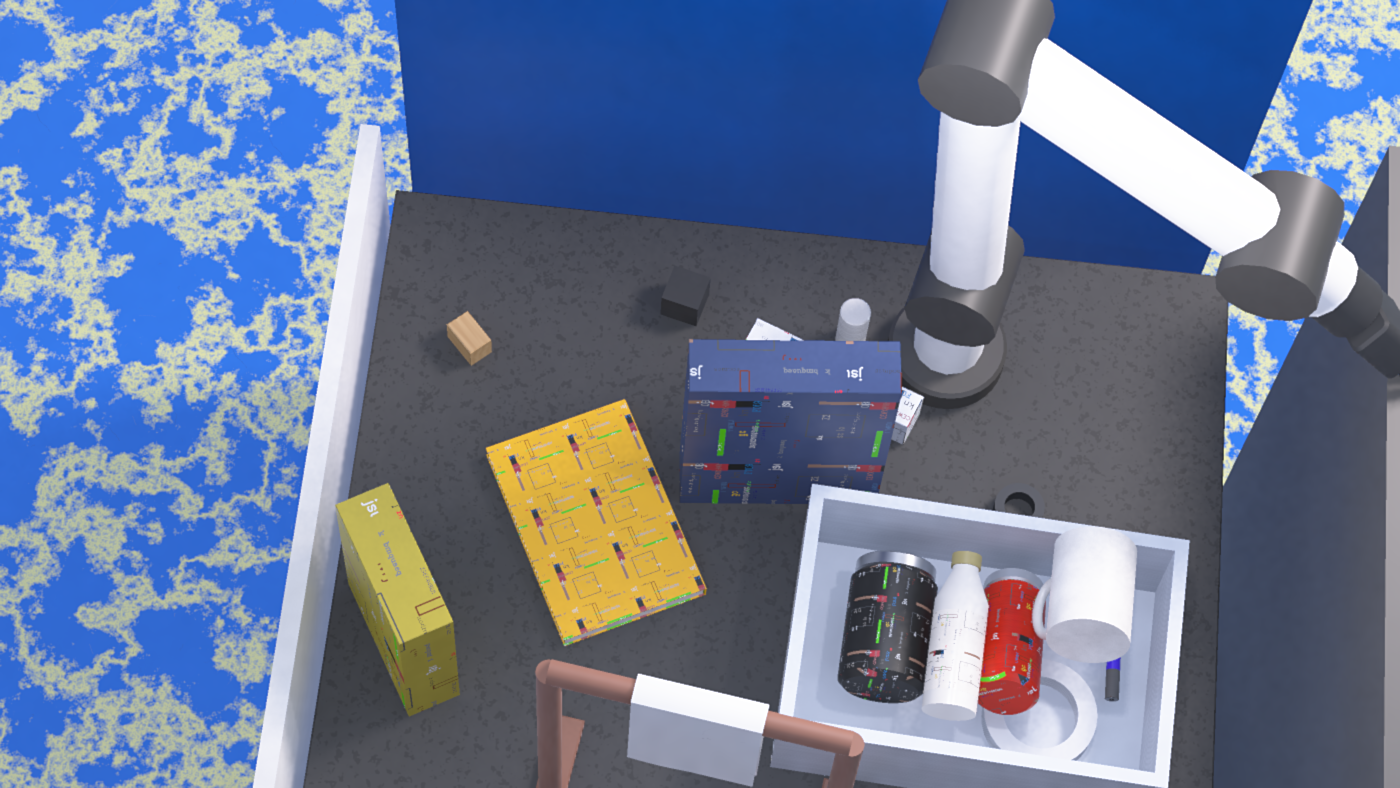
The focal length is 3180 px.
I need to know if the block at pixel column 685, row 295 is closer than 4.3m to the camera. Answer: yes
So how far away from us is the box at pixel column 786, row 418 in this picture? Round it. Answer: 3.1m
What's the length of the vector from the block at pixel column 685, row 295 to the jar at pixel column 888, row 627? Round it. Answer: 0.4m
